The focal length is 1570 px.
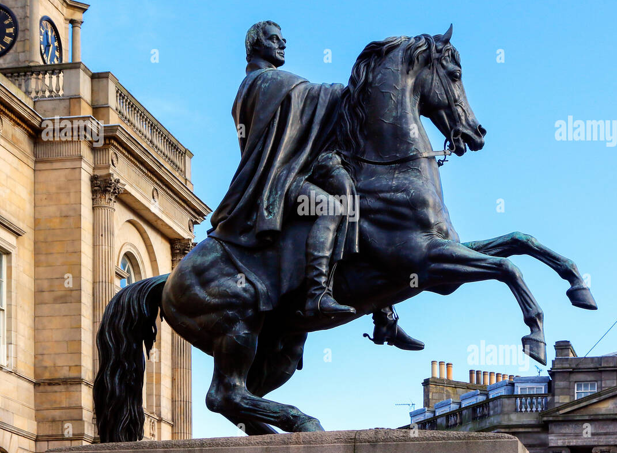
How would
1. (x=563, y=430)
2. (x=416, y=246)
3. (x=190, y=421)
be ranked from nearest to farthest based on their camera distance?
(x=416, y=246)
(x=190, y=421)
(x=563, y=430)

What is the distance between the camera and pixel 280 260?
31.3 ft

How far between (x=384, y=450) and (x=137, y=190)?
99.4 ft

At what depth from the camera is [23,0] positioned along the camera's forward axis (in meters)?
41.6

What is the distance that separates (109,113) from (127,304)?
26.9 metres

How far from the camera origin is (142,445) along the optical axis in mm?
8624

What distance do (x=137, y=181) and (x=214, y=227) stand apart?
93.6 feet

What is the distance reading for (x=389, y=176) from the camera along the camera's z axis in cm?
951

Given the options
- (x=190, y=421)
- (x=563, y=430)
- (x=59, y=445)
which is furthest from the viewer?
(x=563, y=430)

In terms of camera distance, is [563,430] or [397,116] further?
[563,430]

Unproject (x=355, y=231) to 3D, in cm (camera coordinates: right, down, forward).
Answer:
(28, 3, 939)

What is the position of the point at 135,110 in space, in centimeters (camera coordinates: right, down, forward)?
(-432, -290, 3913)

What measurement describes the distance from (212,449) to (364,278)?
164 cm

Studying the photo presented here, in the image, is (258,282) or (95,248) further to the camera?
(95,248)

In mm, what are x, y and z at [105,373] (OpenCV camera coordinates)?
(-1293, 937, 10006)

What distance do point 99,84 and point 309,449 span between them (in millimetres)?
29451

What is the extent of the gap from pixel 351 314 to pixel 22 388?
25.6 metres

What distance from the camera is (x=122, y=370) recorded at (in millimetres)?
10036

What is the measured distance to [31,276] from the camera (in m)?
34.9

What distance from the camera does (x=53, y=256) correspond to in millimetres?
35104

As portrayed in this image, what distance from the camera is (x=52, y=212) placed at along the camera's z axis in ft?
116

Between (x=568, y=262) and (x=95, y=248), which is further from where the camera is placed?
(x=95, y=248)

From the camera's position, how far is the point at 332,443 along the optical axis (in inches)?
323
